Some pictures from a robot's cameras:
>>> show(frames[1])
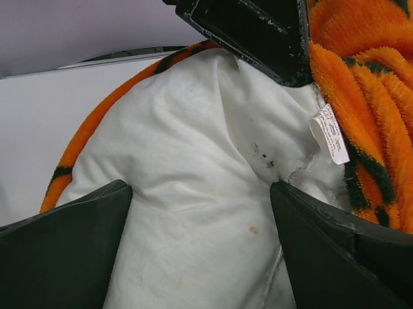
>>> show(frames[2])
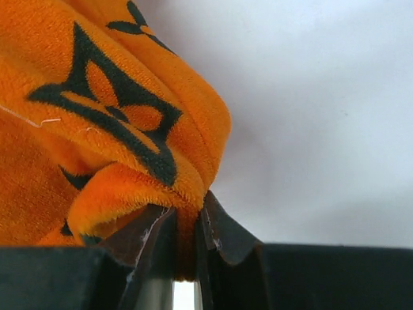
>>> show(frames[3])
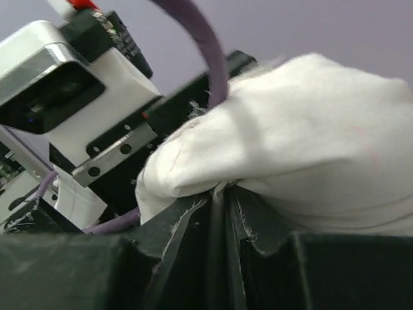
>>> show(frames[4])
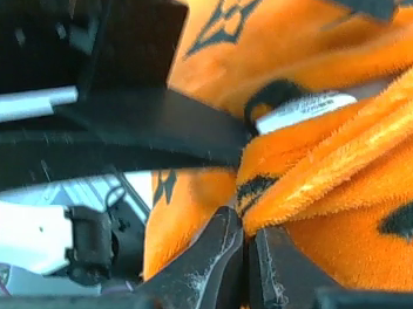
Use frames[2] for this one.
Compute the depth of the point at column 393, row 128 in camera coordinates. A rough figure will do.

approximately 26 cm

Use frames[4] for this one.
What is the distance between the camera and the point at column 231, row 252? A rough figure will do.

approximately 10 cm

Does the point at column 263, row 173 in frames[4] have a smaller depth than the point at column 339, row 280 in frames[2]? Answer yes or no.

no

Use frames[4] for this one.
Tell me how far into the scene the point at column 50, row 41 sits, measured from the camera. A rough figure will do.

approximately 14 cm

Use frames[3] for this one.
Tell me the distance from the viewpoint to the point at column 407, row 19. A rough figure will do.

approximately 57 cm

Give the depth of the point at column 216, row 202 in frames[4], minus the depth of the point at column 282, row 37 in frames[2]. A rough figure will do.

-13 cm

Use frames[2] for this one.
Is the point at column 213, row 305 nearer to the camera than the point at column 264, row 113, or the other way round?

the point at column 213, row 305

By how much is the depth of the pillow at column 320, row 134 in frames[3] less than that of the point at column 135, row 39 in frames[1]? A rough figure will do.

59 cm

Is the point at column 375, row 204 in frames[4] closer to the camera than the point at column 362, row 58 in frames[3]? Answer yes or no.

yes

